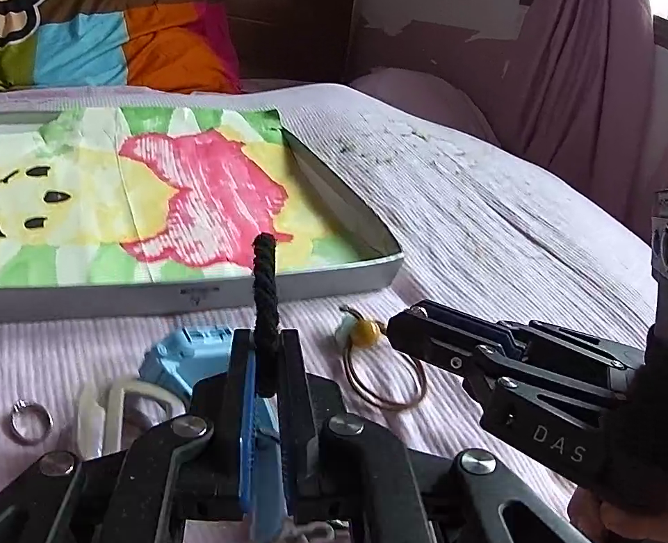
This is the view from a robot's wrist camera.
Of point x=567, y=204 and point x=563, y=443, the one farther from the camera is point x=567, y=204.
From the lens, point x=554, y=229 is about 16.6 inches away.
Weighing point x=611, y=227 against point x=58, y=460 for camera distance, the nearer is point x=58, y=460.
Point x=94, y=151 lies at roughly 13.4 inches from the camera.
